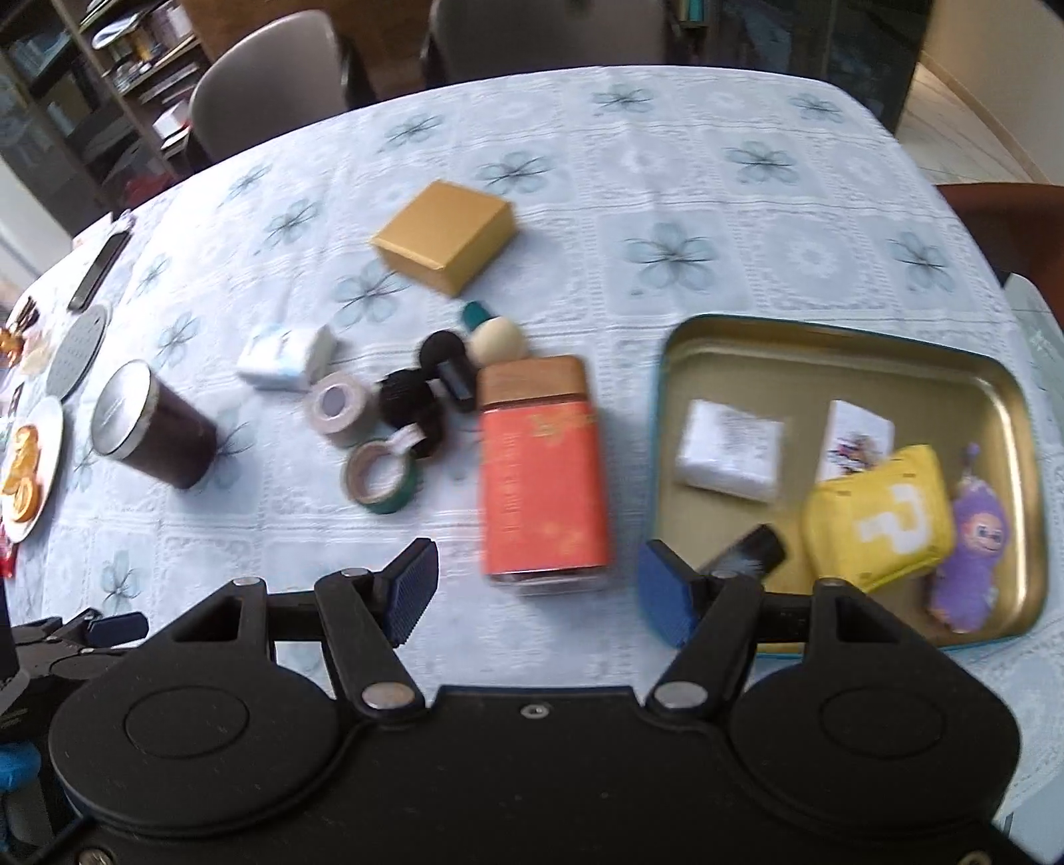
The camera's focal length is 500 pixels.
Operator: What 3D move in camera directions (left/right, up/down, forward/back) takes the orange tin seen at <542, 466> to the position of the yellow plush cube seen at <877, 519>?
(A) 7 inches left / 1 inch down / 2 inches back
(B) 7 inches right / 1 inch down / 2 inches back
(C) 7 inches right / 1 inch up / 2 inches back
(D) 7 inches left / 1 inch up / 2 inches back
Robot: B
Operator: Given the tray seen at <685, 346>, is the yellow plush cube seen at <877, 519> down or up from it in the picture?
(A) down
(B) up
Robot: A
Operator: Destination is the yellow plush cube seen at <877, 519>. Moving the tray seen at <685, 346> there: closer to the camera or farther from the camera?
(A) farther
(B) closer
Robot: B
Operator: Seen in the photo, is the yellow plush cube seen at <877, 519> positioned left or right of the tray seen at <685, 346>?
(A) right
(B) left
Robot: A
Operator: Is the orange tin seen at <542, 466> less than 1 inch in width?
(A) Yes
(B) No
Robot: B
